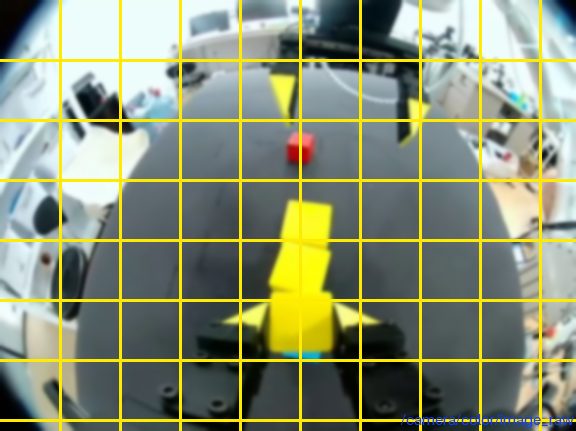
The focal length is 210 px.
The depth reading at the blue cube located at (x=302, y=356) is 141 mm.
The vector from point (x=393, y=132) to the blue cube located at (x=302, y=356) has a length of 379 mm.
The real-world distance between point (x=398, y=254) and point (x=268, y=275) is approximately 145 mm.
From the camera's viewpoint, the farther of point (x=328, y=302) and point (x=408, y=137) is point (x=408, y=137).
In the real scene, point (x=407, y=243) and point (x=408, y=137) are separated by 138 mm, point to point.
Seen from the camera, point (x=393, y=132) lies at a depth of 335 mm.
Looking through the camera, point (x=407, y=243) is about 219 mm away.
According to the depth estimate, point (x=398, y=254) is 213 mm from the camera.
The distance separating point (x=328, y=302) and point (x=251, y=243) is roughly 142 mm.
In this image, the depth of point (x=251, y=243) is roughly 231 mm.
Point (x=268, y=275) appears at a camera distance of 210 mm.
